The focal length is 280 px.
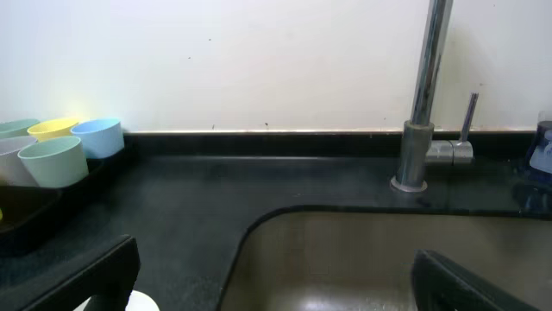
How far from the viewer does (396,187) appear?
39.9cm

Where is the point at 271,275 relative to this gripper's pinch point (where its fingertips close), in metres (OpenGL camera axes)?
(-0.005, -0.117, -0.269)

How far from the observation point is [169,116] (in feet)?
1.712

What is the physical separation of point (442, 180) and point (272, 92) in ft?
0.962

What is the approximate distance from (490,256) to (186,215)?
39.5 centimetres

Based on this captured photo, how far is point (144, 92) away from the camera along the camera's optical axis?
50.9 centimetres

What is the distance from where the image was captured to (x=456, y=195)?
0.374 m

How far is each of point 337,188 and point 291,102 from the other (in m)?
0.168

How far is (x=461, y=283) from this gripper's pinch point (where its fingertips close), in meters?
0.054

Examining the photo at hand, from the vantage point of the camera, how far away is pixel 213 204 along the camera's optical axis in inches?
15.67

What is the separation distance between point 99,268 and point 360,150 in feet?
1.472

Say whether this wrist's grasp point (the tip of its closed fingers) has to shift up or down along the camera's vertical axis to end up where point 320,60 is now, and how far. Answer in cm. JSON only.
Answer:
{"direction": "up", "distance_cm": 18.8}

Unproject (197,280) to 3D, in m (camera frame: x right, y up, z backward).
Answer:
(-0.078, -0.123, -0.284)

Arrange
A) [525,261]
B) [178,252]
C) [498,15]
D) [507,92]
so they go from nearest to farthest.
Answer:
[178,252] → [525,261] → [498,15] → [507,92]

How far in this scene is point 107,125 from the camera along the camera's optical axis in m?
0.518

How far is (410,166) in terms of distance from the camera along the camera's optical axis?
0.379 metres

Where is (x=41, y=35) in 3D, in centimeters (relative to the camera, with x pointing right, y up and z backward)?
(-40.6, 21.4, -49.0)

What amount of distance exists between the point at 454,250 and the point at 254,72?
38.6cm

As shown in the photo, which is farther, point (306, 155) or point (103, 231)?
point (306, 155)

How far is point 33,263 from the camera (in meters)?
0.323

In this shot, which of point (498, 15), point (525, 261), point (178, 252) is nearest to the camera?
point (178, 252)

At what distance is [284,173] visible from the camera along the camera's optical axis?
0.460m

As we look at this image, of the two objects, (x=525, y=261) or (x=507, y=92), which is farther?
(x=507, y=92)

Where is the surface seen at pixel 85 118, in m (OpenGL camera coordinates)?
(-0.370, 0.077, -0.550)

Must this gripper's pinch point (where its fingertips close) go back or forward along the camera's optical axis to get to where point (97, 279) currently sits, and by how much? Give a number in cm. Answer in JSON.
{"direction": "back", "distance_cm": 2.1}

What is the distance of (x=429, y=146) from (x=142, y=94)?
47.4 cm
